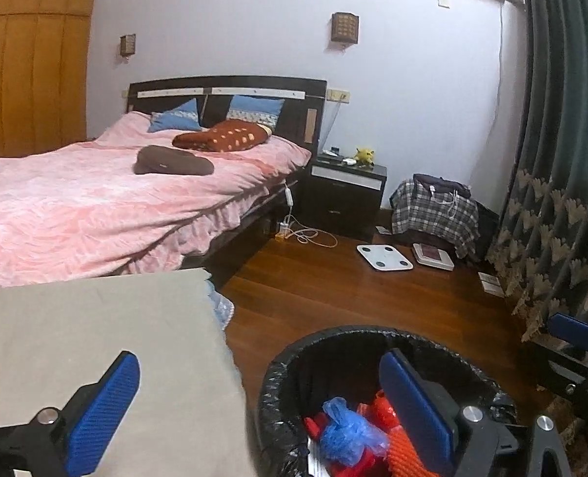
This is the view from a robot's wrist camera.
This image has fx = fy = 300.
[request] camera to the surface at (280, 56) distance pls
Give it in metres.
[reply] 2.002 metres.
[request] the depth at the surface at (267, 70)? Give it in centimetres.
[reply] 207.2 centimetres.
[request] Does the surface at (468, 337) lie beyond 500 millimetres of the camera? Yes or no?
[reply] Yes.
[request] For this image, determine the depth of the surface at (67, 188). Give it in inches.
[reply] 30.6 inches.
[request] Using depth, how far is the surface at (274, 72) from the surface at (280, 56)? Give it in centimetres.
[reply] 14.3 centimetres.
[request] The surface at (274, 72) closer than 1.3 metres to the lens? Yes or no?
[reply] No.
